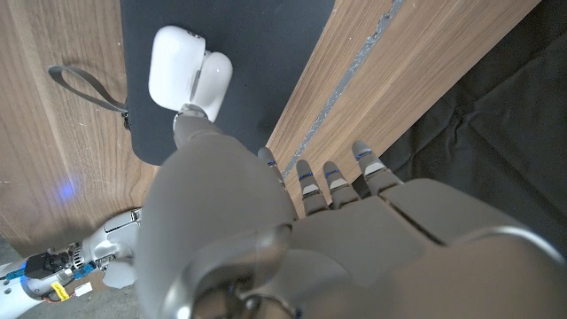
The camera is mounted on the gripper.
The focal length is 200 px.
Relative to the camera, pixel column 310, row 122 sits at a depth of 36 centimeters.
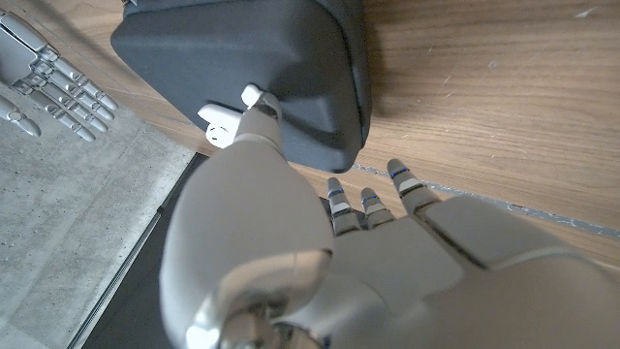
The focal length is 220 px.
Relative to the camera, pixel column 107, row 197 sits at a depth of 80 centimeters.
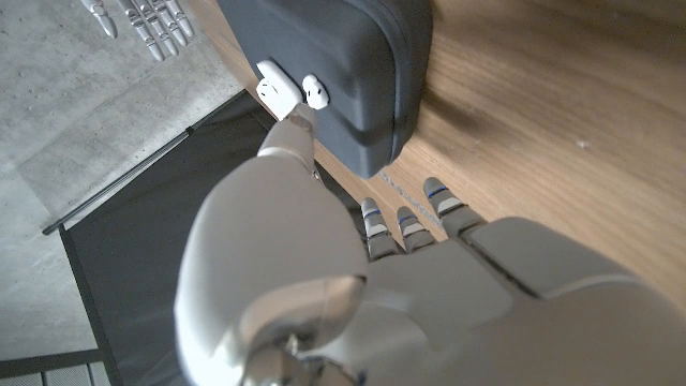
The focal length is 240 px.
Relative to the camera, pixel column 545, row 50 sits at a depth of 13 centimeters.
